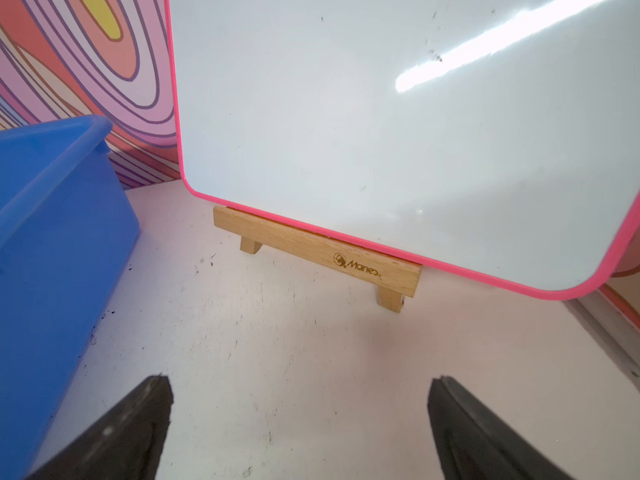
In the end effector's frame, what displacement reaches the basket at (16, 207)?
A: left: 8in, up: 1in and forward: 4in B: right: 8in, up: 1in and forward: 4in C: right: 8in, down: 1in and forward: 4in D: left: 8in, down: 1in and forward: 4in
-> A: left: 8in, up: 1in and forward: 4in
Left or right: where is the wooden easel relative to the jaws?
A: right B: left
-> A: right
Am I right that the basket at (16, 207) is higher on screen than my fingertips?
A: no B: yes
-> B: yes
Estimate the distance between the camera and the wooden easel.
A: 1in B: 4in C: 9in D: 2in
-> C: 9in
